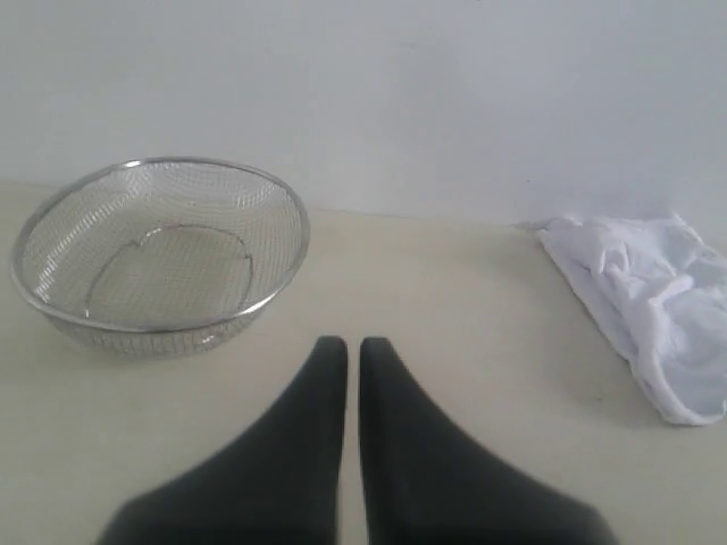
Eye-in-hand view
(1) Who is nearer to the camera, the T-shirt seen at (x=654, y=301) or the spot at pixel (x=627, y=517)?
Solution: The spot at pixel (x=627, y=517).
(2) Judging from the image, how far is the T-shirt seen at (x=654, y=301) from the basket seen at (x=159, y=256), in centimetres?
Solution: 49.2 cm.
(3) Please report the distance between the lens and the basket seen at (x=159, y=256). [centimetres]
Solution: 55.5 cm.
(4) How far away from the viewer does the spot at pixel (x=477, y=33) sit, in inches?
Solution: 24.0 in.
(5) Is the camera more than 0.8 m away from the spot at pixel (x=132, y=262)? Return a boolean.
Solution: False
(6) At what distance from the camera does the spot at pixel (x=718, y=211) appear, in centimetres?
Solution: 75.9 cm.
